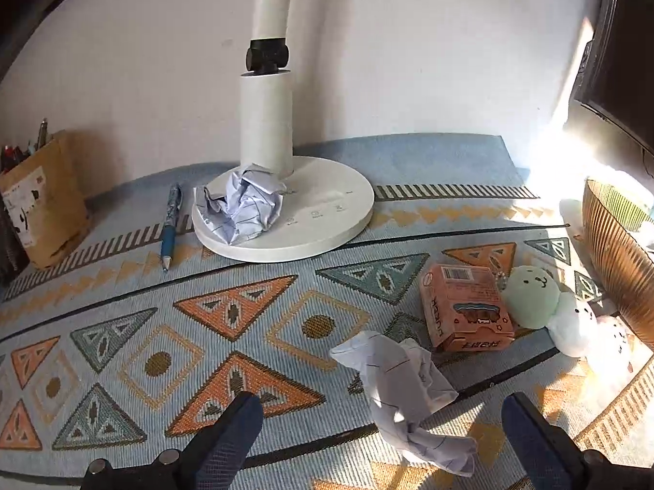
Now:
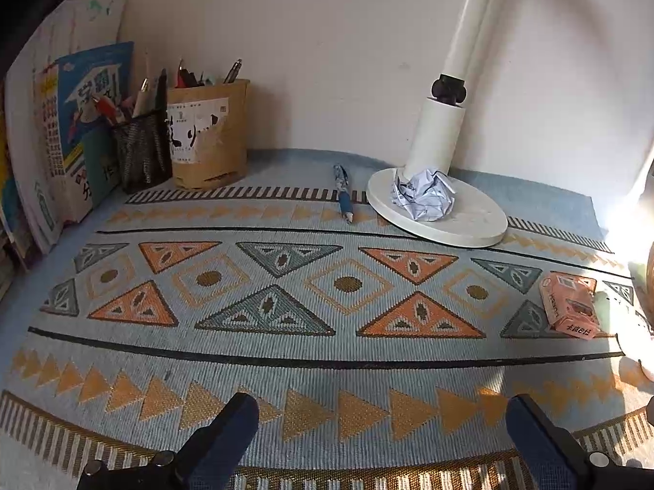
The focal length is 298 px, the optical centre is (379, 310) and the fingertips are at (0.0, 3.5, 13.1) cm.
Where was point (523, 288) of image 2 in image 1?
[394, 295]
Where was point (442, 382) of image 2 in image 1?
[263, 485]
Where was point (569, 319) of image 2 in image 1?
[459, 339]
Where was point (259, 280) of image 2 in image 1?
[86, 381]
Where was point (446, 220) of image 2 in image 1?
[277, 229]
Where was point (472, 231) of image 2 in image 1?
[313, 233]
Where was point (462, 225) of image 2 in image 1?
[300, 228]
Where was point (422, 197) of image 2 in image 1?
[237, 210]
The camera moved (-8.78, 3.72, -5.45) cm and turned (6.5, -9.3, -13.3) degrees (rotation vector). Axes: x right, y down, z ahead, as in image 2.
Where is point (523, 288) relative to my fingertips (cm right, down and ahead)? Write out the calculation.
Match in image 1: (394, 295)
Lens distortion: too large to triangulate
Depth ≈ 24.1 cm
Right of the camera ≈ 12.7 cm
Down from the camera ≈ -1.9 cm
From the fingertips = (right, down, depth) − fingertips = (12.7, -1.9, 24.1) − (0.0, 3.5, 13.1) = (12.7, -5.4, 11.0) cm
If I closed now, would that point be between the fingertips? no
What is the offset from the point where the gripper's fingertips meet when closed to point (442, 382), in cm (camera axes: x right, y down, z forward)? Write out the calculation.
Match in image 1: (263, 485)
Lens distortion: too large to triangulate
Depth ≈ 16.2 cm
Right of the camera ≈ 3.6 cm
Down from the camera ≈ 4.1 cm
From the fingertips = (right, down, depth) − fingertips = (3.6, 4.1, 16.2) − (0.0, 3.5, 13.1) = (3.6, 0.6, 3.1) cm
If I closed now, would that point be between the fingertips? no
